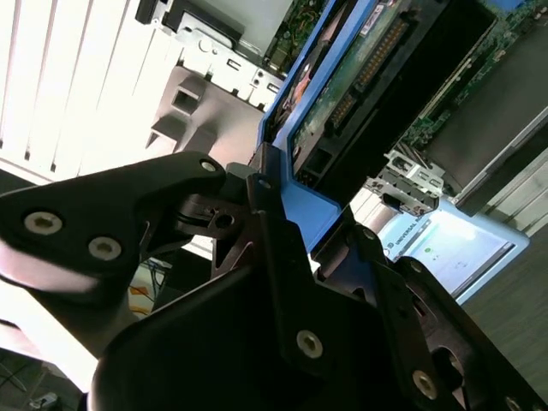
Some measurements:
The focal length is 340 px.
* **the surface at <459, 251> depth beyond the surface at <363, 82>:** 432mm
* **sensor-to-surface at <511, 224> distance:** 553mm
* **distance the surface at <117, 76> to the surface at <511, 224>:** 643mm
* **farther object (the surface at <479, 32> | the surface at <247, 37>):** the surface at <247, 37>
